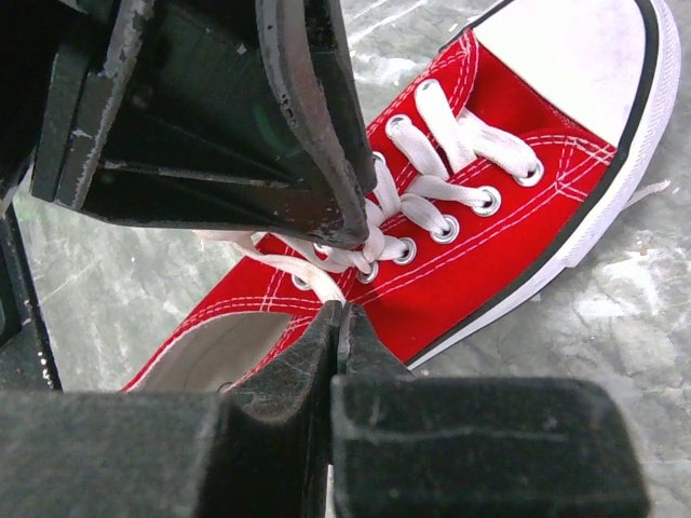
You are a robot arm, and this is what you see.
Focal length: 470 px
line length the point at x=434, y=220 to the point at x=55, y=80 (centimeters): 11.1
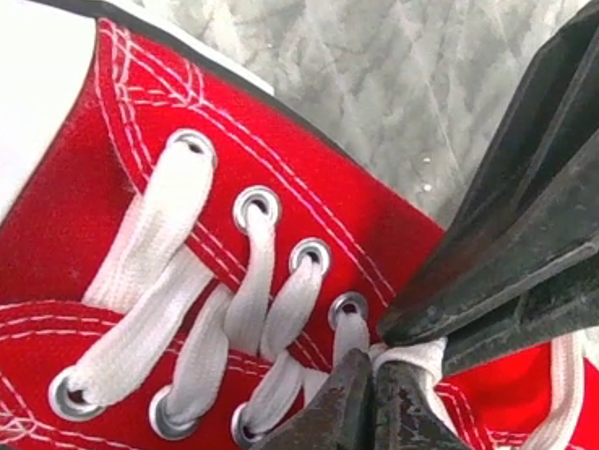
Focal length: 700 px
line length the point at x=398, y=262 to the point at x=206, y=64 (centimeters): 5.7
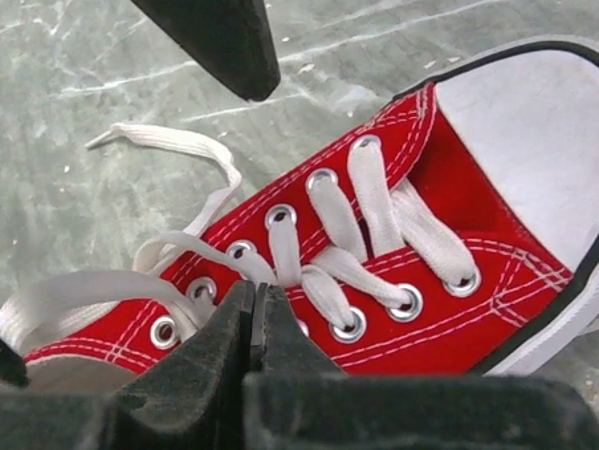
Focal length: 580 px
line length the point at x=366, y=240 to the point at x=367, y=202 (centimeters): 1.1
